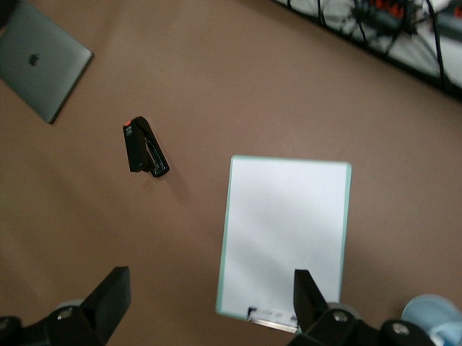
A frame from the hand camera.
- vertical aim offset for the blue cup located at <432, 316>, gripper frame: 16.1 cm down
- the blue cup located at <432, 316> range from camera: 38.2 cm
- the blue cup located at <432, 316> side relative to gripper (left/right): Right
